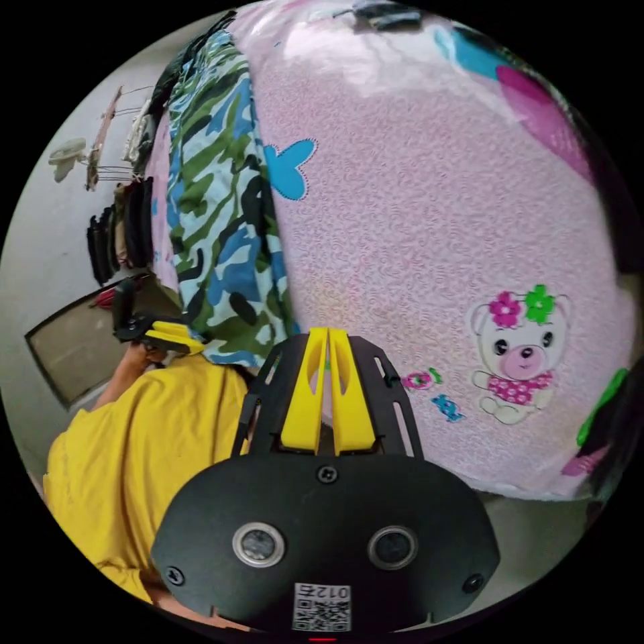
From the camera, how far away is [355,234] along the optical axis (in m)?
0.17

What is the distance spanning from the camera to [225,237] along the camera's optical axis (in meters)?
0.23

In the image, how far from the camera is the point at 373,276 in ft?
0.57

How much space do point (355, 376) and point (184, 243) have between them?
0.39 metres

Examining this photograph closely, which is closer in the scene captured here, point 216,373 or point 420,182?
point 420,182

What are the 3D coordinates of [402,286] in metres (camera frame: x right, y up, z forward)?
(0.073, 0.039, 0.163)

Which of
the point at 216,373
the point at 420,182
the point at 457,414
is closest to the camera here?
the point at 420,182

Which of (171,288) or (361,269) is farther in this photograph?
(171,288)

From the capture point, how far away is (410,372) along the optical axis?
187 millimetres

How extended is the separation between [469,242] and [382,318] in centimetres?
10.9

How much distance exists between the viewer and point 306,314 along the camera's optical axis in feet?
0.77

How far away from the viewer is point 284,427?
6.2cm

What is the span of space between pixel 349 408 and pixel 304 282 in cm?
17.6

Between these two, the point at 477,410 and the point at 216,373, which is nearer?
the point at 477,410

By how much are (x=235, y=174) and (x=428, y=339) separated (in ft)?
1.04

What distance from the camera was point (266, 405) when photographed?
0.07 metres

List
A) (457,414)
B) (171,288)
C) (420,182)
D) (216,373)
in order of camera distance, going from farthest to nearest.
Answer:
(171,288) → (216,373) → (457,414) → (420,182)

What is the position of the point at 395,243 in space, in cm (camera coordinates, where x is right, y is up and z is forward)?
(6.5, 7.7, 15.2)

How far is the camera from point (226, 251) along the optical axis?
229 millimetres

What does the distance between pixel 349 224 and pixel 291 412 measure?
171 mm

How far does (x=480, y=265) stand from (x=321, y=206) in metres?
0.16

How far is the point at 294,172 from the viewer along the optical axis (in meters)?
0.17

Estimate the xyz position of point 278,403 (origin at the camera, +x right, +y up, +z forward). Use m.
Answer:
(-0.018, -0.030, 0.071)
